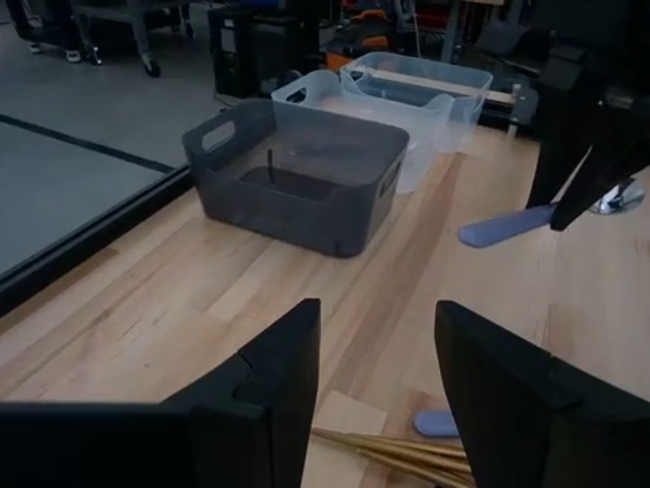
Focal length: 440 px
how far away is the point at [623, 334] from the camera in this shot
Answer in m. About 0.343 metres.
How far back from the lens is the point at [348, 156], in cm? Maybe 48.7 centimetres.
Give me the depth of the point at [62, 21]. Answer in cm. 352.6 centimetres from the camera.
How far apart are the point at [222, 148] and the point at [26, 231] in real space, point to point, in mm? I get 1733 millimetres.
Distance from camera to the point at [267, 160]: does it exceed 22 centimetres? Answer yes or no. Yes.
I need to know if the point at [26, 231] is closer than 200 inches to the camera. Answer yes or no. Yes.
